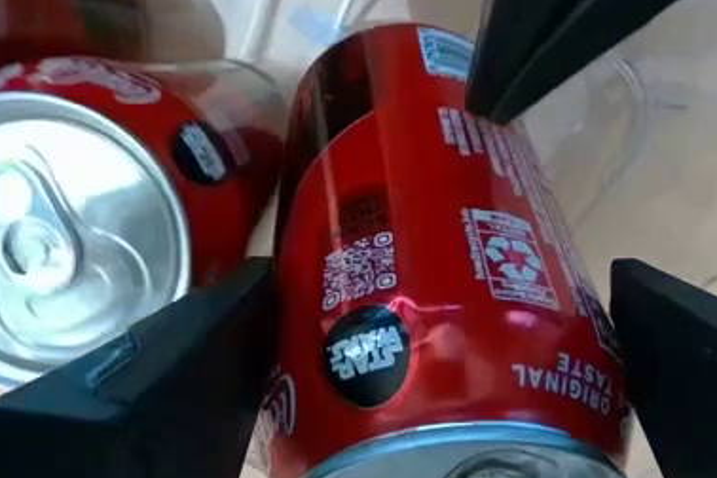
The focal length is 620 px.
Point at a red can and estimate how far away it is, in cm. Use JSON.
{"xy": [444, 277], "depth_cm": 8.2}
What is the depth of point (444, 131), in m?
0.10
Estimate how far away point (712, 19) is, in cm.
21.4
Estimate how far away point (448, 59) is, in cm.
12.4
